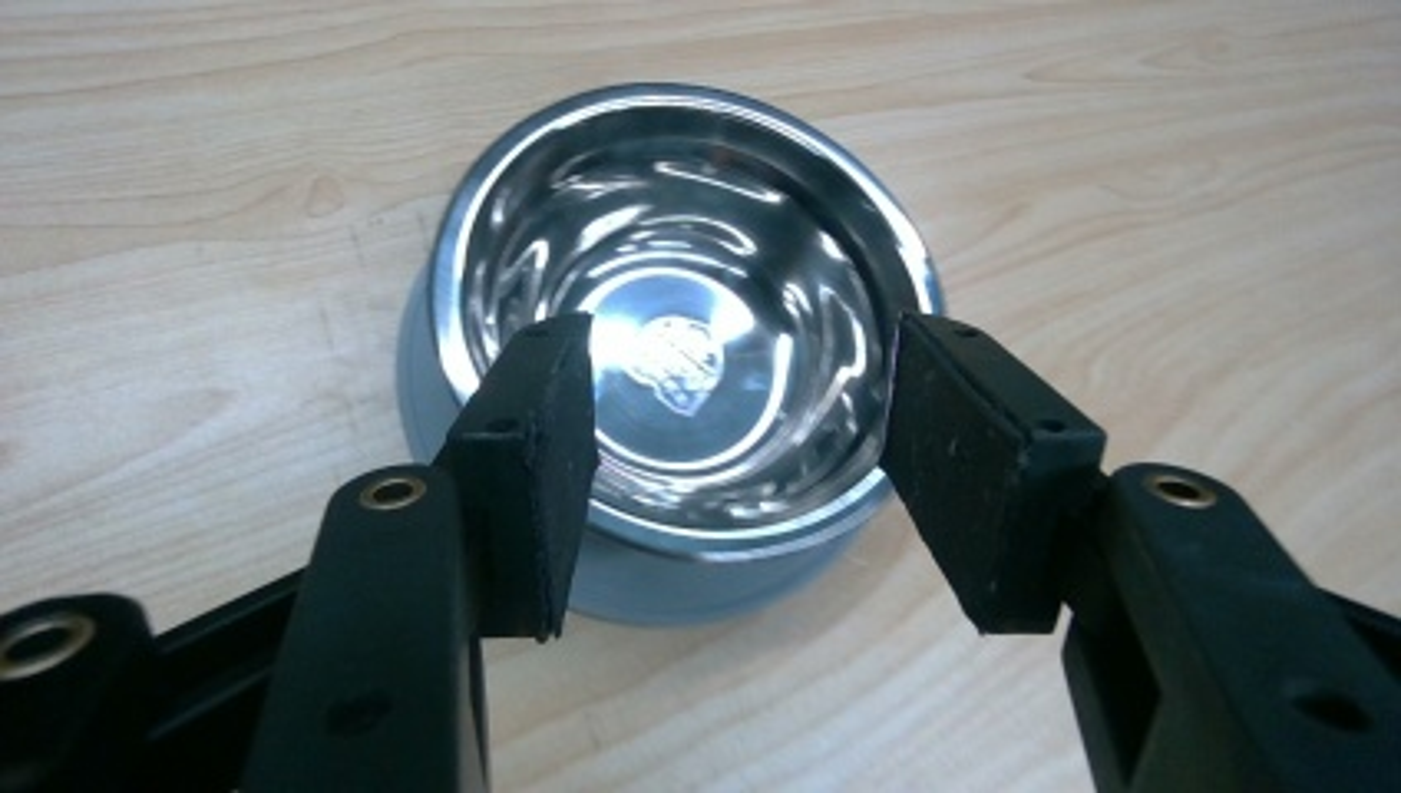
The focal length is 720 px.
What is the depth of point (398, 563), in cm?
6.5
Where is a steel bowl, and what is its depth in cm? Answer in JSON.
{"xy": [662, 209], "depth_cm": 22.0}
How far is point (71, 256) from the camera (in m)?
0.202
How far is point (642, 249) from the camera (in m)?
0.226
